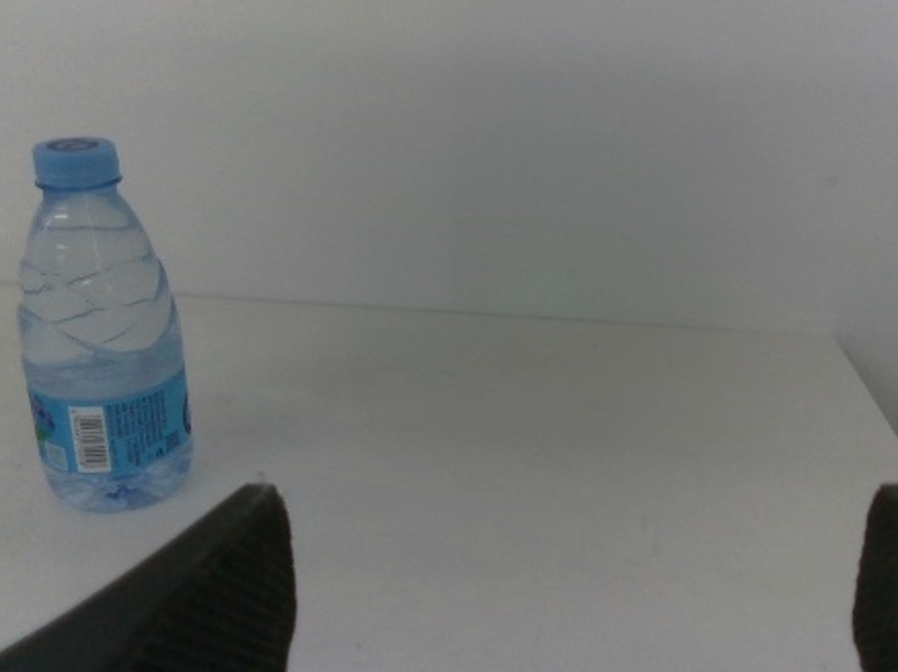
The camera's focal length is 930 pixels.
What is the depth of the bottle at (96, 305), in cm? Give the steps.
Physical size: about 16.6 cm
Opposite edges: (78, 139), (119, 508)
Apparent size = sqrt((119 - 78)^2 + (508 - 139)^2) = 371 px
Depth = focal length * physical size / apparent size = 930 * 16.6 / 371 = 41.6 cm
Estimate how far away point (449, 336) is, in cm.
62.4
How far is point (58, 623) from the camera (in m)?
0.083
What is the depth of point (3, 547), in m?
0.400
